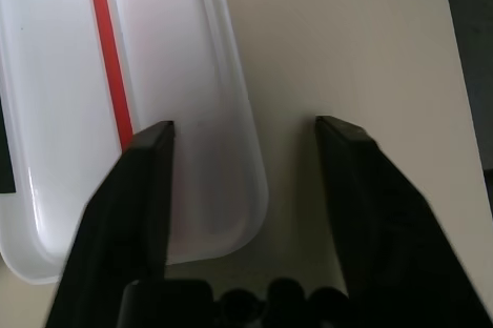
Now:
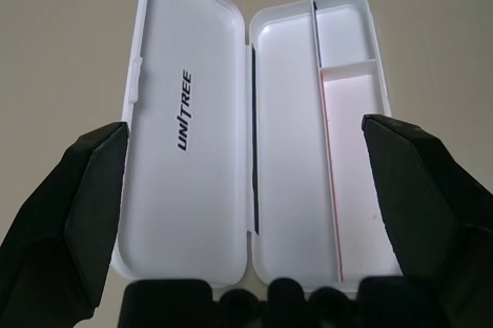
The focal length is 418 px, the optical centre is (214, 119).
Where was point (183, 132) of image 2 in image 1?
out of view
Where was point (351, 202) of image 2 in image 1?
[157, 102]
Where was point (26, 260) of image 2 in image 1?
on the gripper
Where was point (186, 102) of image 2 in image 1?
out of view
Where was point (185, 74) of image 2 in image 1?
out of view
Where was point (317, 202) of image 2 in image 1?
[102, 112]
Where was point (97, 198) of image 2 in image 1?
on the gripper
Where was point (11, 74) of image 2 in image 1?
out of view
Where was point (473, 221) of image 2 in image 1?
on the gripper
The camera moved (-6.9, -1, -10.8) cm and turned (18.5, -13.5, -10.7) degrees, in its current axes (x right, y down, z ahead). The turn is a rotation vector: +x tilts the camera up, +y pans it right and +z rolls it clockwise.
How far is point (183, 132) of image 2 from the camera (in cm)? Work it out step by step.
Match in image 1: out of view, so can't triangulate
Estimated depth ≈ 24.5 cm
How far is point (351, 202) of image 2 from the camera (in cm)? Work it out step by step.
Match in image 1: (157, 102)
Lens distortion: small
Without the rotation = (157, 102) rotated by (-18.5, 13.5, 10.7) degrees = (247, 238)
Shift in x = 247 - 351 = -104 px
Pixels from centre = 247 - 214 = 33 px
Depth = (focal length · move right - pixels from centre · move ahead) / shift = (418 · (-6.9) - 33 · (-10.8)) / (-104) = (-2884.2 - (-356.4)) / (-104) = -2527.8 / (-104) = 24.3 cm
